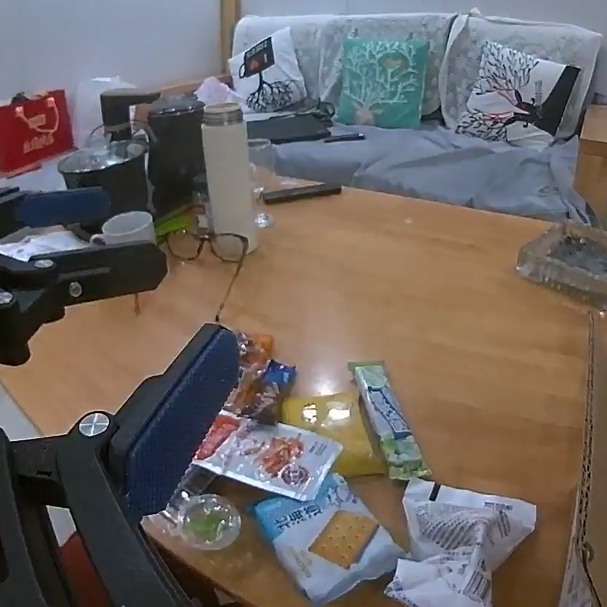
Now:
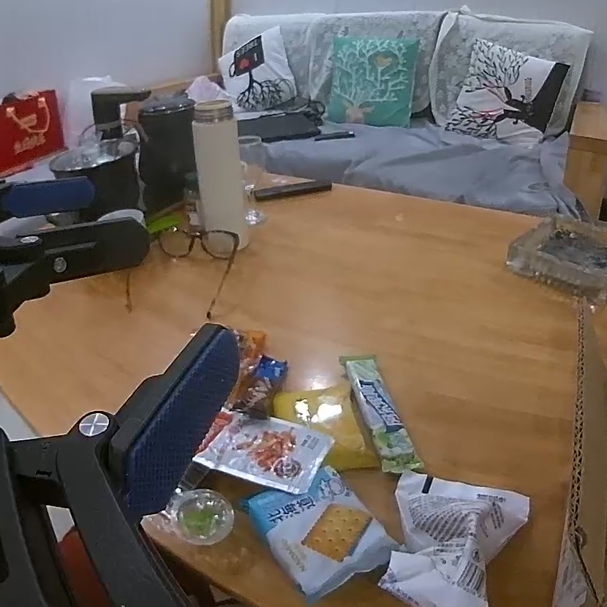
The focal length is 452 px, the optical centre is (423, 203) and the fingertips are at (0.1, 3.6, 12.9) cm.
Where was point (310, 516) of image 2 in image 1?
[317, 524]
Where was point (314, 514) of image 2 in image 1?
[321, 521]
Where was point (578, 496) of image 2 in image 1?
[586, 507]
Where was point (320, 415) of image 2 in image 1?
[328, 420]
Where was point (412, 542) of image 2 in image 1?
[418, 550]
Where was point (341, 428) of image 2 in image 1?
[348, 434]
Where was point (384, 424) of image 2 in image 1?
[392, 431]
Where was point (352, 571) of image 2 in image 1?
[359, 578]
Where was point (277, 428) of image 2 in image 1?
[285, 434]
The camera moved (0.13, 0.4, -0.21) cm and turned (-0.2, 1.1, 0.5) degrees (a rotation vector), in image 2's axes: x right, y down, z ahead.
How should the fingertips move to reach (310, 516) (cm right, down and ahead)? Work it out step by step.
In image 1: (317, 524)
Lens distortion: too large to triangulate
Depth ≈ 22.4 cm
Right of the camera ≈ -7.0 cm
Down from the camera ≈ 19.5 cm
Offset = (right, down, depth) − fingertips = (-7.0, 19.5, 22.4) − (0.1, 3.6, 12.9) = (-7.1, 15.9, 9.5) cm
Would closing now pinch that exact spot? no
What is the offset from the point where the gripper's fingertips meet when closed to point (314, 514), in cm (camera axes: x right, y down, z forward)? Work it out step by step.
In image 1: (321, 521)
Lens distortion: too large to triangulate
Depth ≈ 22.6 cm
Right of the camera ≈ -6.8 cm
Down from the camera ≈ 19.4 cm
Offset = (right, down, depth) − fingertips = (-6.8, 19.4, 22.6) − (0.1, 3.6, 12.9) = (-6.9, 15.8, 9.7) cm
Would closing now pinch that exact spot? no
